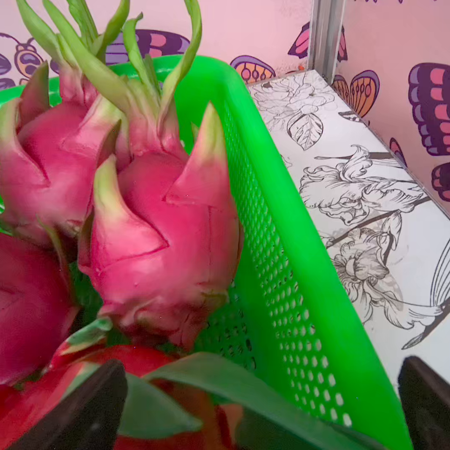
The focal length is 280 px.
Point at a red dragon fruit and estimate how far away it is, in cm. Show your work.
Position in the image: (159, 255)
Edge pixels: (96, 175), (226, 157)
Apparent size = sqrt((226 - 96)^2 + (175 - 157)^2) = 131 px
Physical size ≈ 7.7 cm
Distance from the camera = focal length * physical size / apparent size = 280 * 7.7 / 131 = 16.5 cm
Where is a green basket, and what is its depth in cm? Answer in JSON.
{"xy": [288, 329], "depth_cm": 17.4}
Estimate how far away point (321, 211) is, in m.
0.28
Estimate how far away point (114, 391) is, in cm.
9.0
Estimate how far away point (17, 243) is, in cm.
17.7
